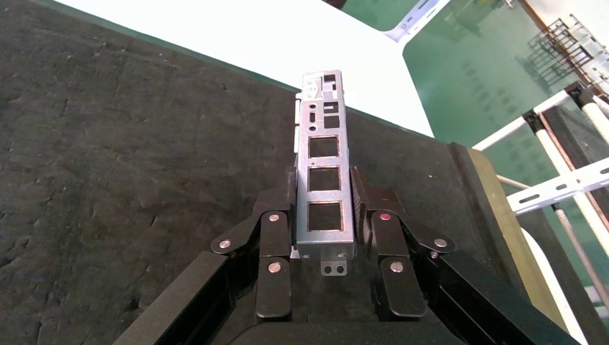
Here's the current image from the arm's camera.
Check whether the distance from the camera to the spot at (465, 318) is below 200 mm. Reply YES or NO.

YES.

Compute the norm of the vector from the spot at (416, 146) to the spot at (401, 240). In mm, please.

256 mm.

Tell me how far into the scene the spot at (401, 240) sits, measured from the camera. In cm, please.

10.6 cm.

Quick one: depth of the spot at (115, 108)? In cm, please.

19.4 cm.

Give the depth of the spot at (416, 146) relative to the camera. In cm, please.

33.9 cm.

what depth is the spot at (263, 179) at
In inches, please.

8.9 in.

